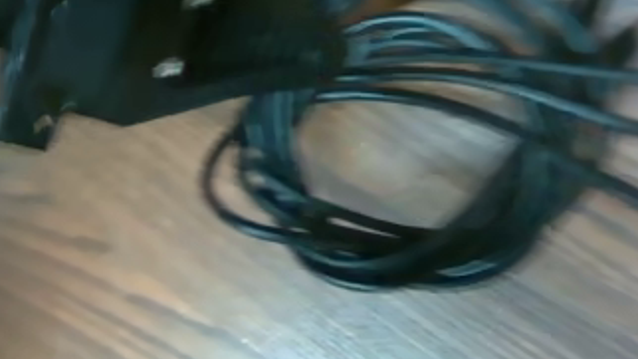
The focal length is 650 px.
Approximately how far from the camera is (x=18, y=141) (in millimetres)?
134

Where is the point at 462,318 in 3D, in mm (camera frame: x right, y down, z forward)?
(53, 52, 252)

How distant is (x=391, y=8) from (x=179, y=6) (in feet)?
0.370

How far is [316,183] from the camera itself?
0.874 ft

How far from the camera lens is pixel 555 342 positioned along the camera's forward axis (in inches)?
9.50

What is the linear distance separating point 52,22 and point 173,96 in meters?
0.054

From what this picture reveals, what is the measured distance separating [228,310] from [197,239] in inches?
1.39

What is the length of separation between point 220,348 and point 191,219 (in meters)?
0.061

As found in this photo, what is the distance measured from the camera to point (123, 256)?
0.307 m

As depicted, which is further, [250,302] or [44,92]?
[250,302]

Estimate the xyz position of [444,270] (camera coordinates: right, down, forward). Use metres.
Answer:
(0.043, 0.032, 0.232)

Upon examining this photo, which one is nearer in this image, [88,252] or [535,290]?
[535,290]

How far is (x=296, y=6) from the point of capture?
18.2 cm

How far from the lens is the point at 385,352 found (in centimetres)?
26.5

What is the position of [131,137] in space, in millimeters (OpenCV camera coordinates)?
(-89, -20, 297)

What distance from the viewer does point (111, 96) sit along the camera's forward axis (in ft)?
0.522

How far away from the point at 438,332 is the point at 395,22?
0.387 feet

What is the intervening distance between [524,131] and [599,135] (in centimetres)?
2.3

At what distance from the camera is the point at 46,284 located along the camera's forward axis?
32.9cm

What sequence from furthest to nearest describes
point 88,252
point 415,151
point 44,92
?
point 88,252
point 415,151
point 44,92

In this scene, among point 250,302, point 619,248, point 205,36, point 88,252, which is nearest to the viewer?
point 205,36

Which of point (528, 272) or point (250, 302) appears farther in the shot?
point (250, 302)

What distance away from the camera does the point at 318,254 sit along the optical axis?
241 mm
